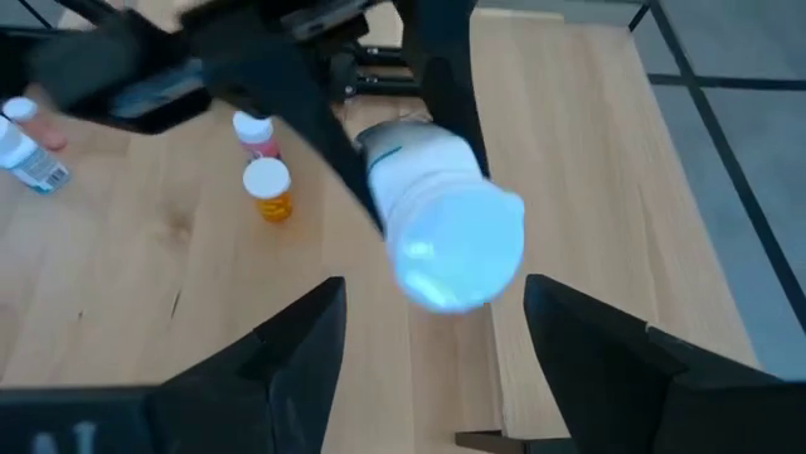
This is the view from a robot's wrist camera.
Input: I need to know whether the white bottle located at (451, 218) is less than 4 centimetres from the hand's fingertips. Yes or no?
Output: Yes
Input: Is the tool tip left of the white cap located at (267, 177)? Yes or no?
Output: No
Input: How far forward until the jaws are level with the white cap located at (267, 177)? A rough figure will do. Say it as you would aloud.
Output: Thirty centimetres
